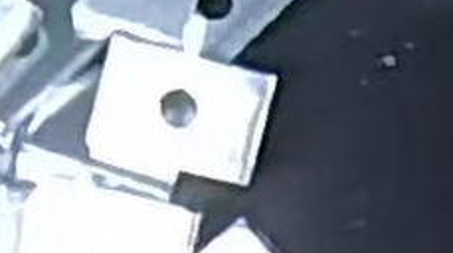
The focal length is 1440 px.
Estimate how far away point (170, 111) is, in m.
0.238
